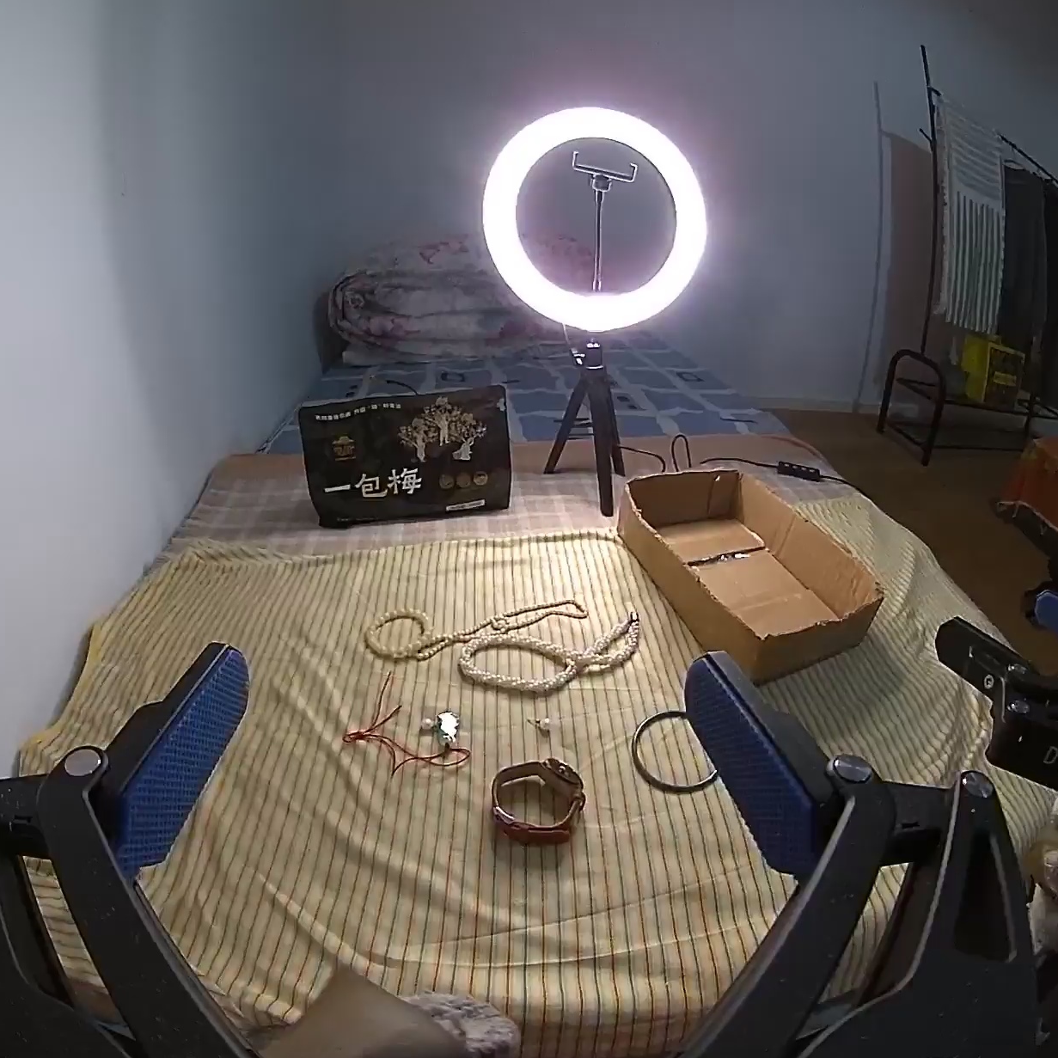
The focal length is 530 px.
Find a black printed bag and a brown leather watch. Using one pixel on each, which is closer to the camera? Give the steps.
Black printed bag: pixel (406, 458), depth ~ 59.8 cm
Brown leather watch: pixel (537, 798), depth ~ 30.6 cm
Depths: 30.6 < 59.8
Closer: brown leather watch
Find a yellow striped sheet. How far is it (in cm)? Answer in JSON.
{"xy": [305, 871], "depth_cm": 25.7}
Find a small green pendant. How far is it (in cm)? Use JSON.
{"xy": [447, 726], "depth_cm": 35.7}
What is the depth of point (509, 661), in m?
0.417
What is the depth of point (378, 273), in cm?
122.3
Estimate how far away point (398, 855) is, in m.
0.271
